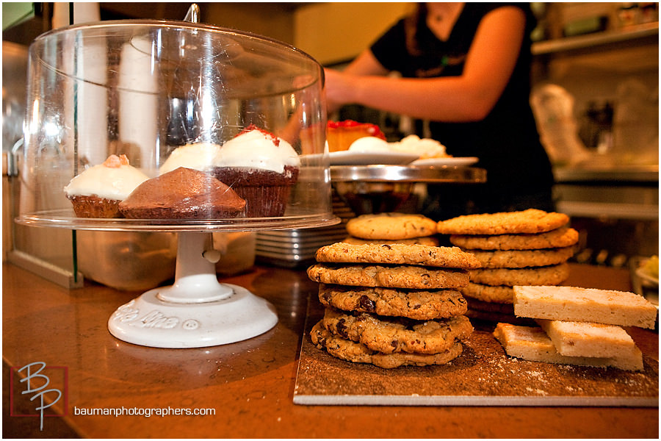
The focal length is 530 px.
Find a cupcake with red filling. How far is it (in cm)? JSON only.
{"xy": [258, 170], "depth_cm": 45.5}
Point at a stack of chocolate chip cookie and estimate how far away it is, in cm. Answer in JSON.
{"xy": [391, 302], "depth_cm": 37.5}
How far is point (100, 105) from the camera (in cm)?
50.1
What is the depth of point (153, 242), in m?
0.582
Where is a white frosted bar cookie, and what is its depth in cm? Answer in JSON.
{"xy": [548, 353], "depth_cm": 39.3}
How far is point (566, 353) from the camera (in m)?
0.377
